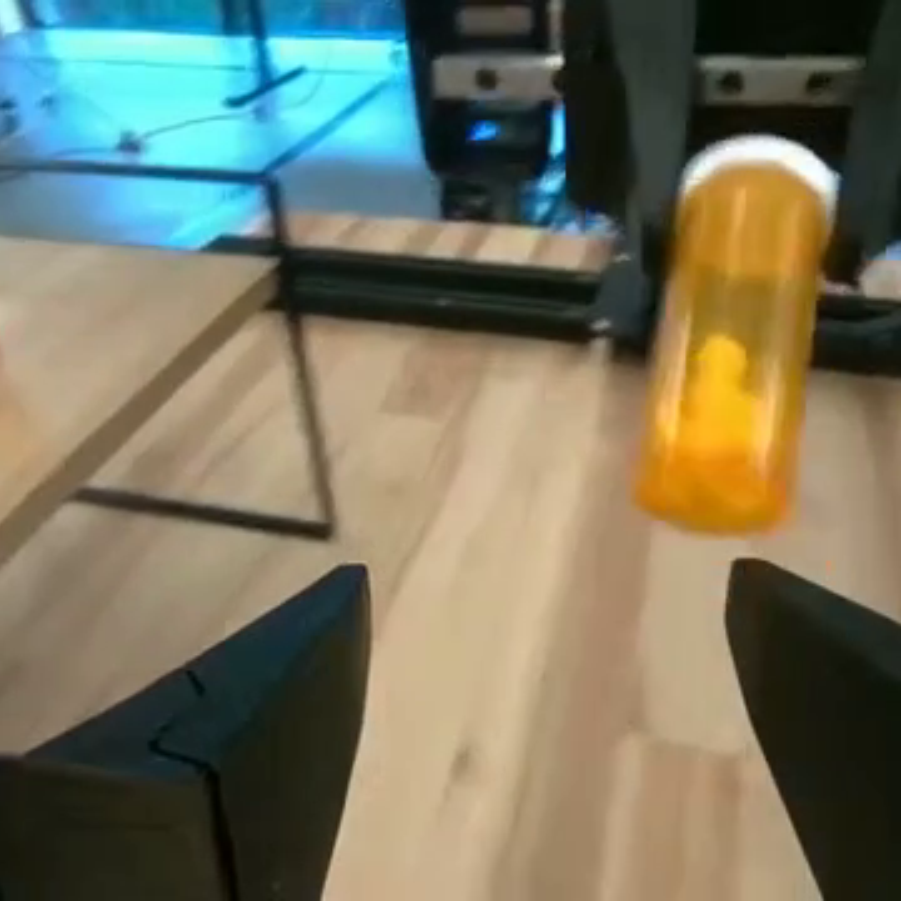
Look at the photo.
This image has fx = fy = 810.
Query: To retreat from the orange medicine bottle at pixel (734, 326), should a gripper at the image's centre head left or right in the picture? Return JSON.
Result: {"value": "left"}
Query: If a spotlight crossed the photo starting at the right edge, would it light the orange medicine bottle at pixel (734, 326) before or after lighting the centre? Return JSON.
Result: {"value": "before"}
